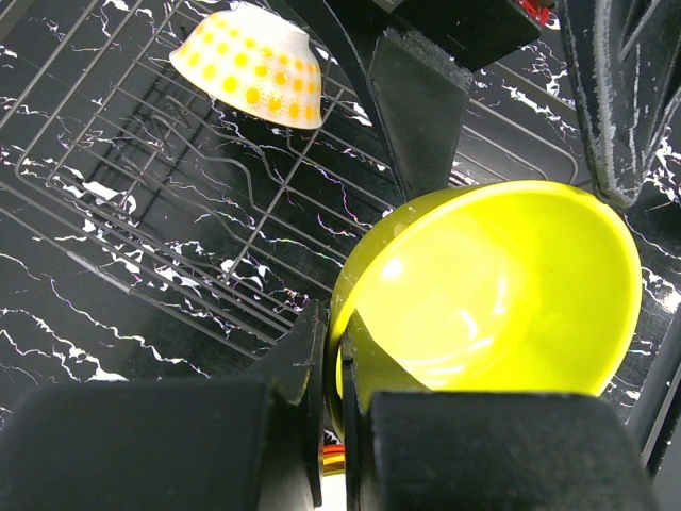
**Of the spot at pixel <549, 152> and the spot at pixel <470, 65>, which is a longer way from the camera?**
The spot at pixel <549, 152>.

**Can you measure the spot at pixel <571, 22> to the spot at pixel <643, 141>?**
3.4 cm.

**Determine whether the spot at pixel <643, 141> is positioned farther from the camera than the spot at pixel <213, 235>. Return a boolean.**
False

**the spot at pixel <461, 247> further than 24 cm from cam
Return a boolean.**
False

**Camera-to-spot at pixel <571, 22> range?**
9.6 cm.

